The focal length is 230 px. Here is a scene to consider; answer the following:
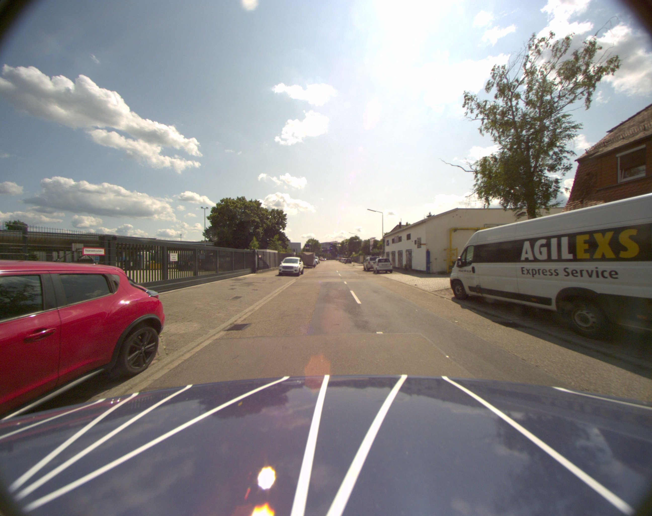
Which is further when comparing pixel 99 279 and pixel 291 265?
pixel 291 265

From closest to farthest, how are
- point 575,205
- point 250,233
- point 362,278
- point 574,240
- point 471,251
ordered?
1. point 574,240
2. point 471,251
3. point 575,205
4. point 362,278
5. point 250,233

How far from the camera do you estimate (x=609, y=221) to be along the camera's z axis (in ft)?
12.8

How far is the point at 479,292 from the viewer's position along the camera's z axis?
7.25 meters

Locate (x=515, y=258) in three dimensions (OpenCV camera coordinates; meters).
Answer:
(4.78, -0.05, 5.81)

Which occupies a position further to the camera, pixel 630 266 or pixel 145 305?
pixel 630 266

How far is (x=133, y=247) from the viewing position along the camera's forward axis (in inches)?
319

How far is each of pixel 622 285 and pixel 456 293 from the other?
4.85 metres

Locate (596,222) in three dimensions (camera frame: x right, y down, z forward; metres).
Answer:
(4.83, -0.69, 4.10)

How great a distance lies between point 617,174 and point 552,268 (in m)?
10.7

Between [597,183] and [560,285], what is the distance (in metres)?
11.5

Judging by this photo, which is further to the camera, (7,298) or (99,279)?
(99,279)

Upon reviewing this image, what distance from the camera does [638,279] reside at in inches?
139

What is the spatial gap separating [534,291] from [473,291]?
2.20 metres

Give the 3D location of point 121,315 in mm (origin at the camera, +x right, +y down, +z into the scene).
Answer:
(-2676, 711, 2982)

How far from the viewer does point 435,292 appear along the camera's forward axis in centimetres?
1099

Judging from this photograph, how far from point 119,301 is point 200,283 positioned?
10007 mm

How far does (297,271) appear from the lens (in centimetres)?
1985

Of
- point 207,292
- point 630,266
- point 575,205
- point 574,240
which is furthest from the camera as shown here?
point 575,205

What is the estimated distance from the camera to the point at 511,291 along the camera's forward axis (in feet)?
19.6

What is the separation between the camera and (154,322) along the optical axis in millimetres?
3503

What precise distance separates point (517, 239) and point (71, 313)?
8519mm

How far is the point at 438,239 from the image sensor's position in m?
20.2
